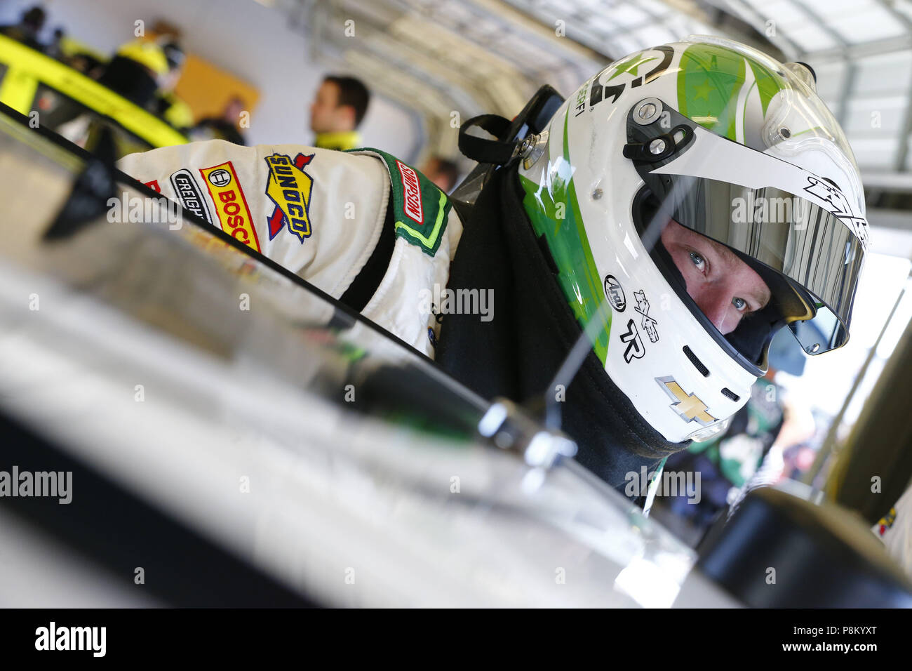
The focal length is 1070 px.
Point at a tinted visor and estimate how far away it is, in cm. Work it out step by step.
Pixel: (779, 246)
Edge pixels: (664, 175), (852, 300)
Span in pixels = √((852 − 664)² + (300 − 175)²) = 226 px
True span ≈ 16.7 cm
Depth = focal length × true span ÷ span in pixels = 1070 × 16.7 ÷ 226 = 79.1 cm
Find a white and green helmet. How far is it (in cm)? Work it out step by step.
Pixel: (708, 184)
Edge pixels: (689, 39), (708, 436)
Span in pixels = √((708 − 689)² + (436 − 39)²) = 397 px
True span ≈ 30.5 cm
Depth = focal length × true span ÷ span in pixels = 1070 × 30.5 ÷ 397 = 82.2 cm
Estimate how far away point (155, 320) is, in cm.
43.8
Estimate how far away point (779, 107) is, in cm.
83.2
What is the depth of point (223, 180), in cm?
74.2
